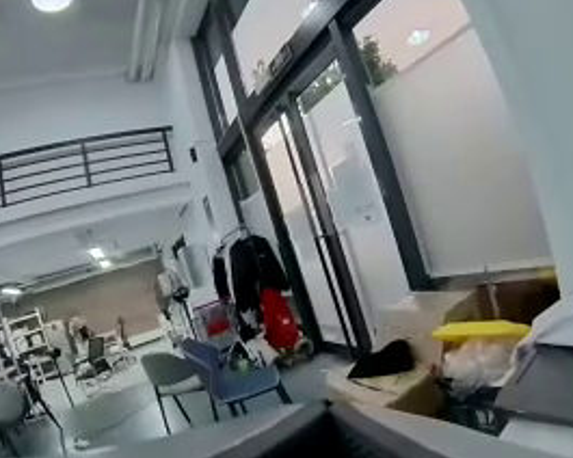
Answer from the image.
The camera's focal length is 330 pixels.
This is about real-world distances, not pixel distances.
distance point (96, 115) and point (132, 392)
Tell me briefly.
The 3D distance between point (96, 115) and point (132, 392) comes to 3.90 metres.
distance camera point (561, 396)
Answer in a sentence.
The estimated depth of point (561, 396) from the camera is 0.32 metres.
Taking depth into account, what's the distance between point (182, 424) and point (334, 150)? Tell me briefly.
Between point (182, 424) and point (334, 150), the distance is 2.61 metres.
